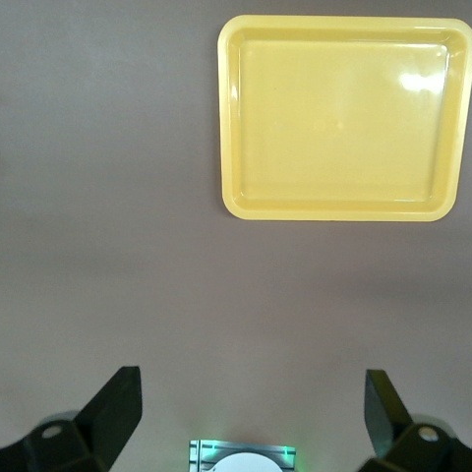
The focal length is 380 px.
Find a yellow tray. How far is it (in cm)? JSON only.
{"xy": [343, 108], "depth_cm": 53.3}
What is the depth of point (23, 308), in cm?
61.7
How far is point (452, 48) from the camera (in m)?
0.506
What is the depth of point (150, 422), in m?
0.682
